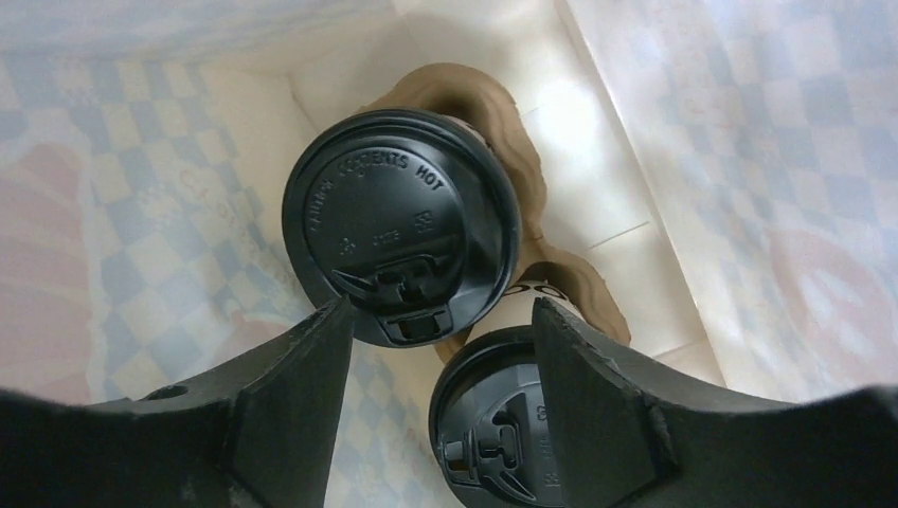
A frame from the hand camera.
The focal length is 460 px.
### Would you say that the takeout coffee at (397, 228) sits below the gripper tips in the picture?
no

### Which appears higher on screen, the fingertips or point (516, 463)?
the fingertips

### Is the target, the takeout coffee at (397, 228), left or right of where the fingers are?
left

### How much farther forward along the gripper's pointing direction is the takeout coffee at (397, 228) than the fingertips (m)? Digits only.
0.023

